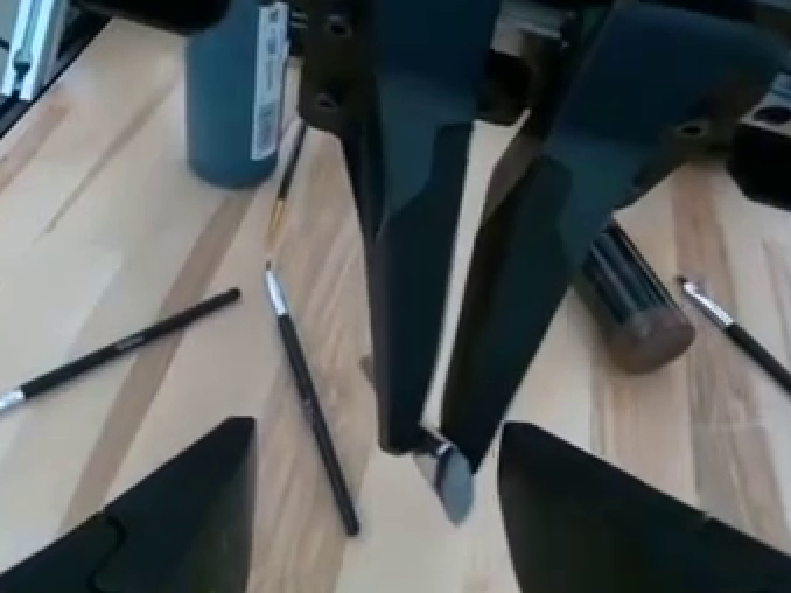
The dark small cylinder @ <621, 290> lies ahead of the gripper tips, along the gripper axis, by 8.6 inches.
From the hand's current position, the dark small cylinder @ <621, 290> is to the right.
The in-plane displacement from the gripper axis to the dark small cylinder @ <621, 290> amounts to 5.0 inches to the right and 1.9 inches down.
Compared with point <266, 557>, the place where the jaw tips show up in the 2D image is higher.
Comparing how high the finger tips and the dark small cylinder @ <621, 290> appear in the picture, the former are lower.
